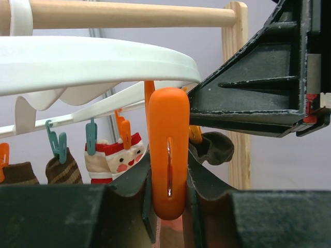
Operator: Need depth of the Santa sock seen at (x=116, y=155) from the camera.
Robot: About 335 mm.
Operator: Camera-to-dark sock seen at (x=215, y=147) range?
Robot: About 184 mm.
Operator: Which is closest to the camera between the orange peg seen at (x=168, y=155) and point (x=239, y=236)?
Robot: Point (x=239, y=236).
Operator: From this vantage point, how far off is point (x=205, y=137)?
Robot: About 186 mm.
Operator: distance camera point (x=74, y=15)
Robot: About 211 mm.
Operator: I need the actual distance from the Santa sock seen at (x=116, y=155) to the dark sock seen at (x=215, y=147), not the on-screen one.
Robot: About 200 mm.
Operator: ok so point (x=207, y=16) and point (x=298, y=167), which one is further away from the camera in this shot
Robot: Point (x=298, y=167).
Operator: closer one? point (x=109, y=169) / point (x=290, y=15)
Robot: Point (x=290, y=15).
